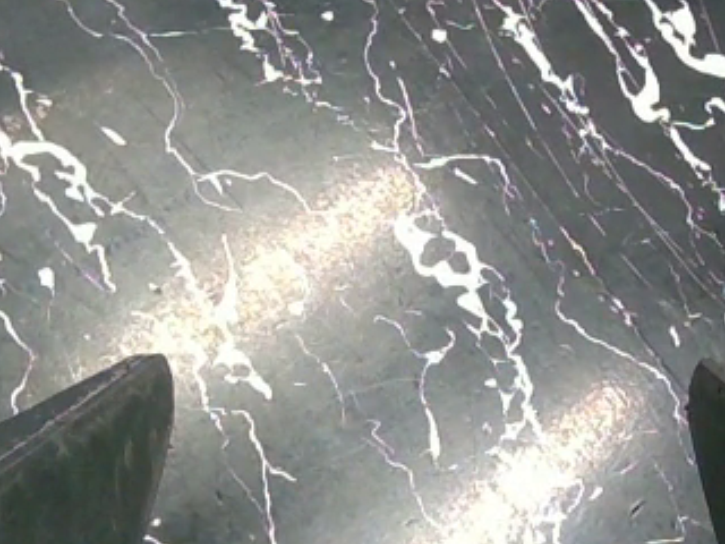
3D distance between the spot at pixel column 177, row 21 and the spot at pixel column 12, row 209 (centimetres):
10
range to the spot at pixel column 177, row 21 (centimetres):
36
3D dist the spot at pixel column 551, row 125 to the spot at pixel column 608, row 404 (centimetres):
12
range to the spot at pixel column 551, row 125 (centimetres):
39
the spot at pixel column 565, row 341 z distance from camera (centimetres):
37
